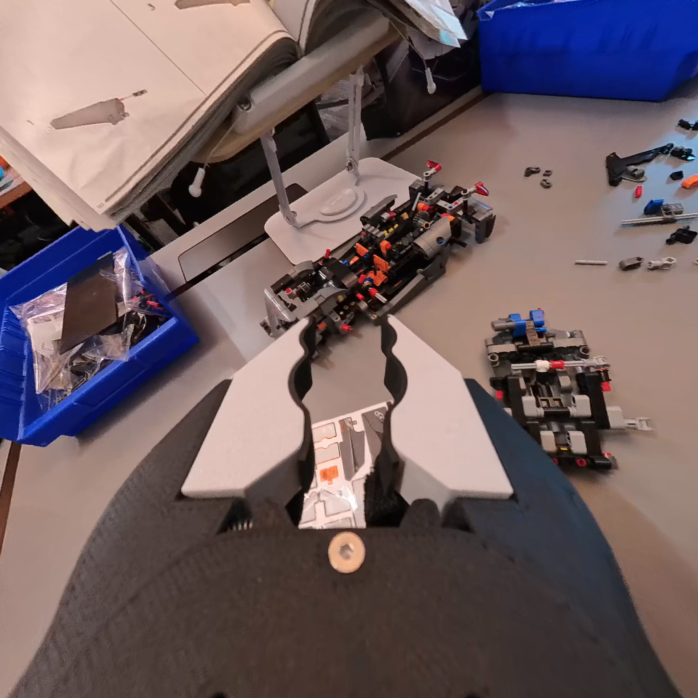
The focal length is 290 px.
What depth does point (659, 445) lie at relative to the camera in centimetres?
19.4

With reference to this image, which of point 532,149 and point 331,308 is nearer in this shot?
point 331,308

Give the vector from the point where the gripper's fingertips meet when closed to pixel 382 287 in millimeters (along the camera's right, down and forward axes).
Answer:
(38, -54, 176)

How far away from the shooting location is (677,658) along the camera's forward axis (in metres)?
0.15

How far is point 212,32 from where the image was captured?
0.24 m

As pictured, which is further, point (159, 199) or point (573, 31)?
point (159, 199)

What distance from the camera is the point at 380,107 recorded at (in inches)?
19.48

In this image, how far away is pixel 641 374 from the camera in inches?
8.59

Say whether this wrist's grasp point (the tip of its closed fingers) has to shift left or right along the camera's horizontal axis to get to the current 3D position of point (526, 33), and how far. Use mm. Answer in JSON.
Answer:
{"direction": "right", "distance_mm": 252}

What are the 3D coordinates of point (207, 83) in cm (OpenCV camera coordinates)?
(-11.6, -21.7, 24.0)

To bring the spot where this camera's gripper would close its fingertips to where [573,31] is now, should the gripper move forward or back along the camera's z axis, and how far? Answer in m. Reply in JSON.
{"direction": "forward", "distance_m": 0.226}

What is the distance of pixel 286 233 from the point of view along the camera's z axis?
454 millimetres

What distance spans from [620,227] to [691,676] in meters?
0.33

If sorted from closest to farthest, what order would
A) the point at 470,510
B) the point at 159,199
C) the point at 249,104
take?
the point at 470,510 < the point at 249,104 < the point at 159,199

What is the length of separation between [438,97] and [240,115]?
16.54 inches

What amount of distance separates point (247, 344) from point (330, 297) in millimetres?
135

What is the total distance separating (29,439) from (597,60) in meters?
0.81

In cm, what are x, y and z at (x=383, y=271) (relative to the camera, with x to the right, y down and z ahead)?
(3.9, -8.7, 32.7)

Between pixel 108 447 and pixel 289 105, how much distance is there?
0.42 meters

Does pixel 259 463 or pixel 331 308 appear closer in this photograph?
pixel 259 463

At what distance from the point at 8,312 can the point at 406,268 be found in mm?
568

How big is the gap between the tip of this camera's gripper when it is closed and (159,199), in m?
2.02

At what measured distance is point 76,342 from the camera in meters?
0.34

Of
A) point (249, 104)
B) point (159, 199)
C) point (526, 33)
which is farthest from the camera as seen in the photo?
point (159, 199)

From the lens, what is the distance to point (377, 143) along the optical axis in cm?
53.4

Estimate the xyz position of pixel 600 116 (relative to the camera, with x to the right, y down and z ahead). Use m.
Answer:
(0.334, -0.308, 0.389)

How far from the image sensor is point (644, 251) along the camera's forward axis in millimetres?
270
